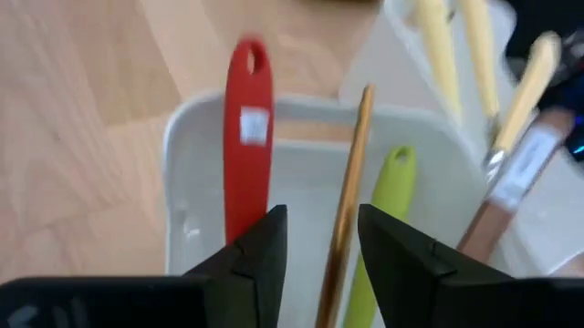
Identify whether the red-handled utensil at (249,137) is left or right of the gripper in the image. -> left
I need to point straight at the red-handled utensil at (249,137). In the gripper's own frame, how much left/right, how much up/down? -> left: 1.0 inches and up: 1.1 inches
